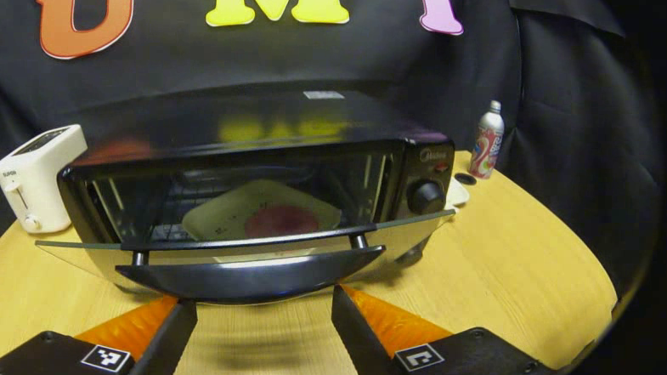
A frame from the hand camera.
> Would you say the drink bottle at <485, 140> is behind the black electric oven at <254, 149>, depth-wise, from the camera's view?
Yes.
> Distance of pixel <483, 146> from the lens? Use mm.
495 millimetres.
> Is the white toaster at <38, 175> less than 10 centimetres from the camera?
No.
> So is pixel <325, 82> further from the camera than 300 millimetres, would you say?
Yes.
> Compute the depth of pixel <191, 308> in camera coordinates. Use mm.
121 millimetres.
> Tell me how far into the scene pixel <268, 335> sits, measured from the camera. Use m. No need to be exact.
0.21 metres.
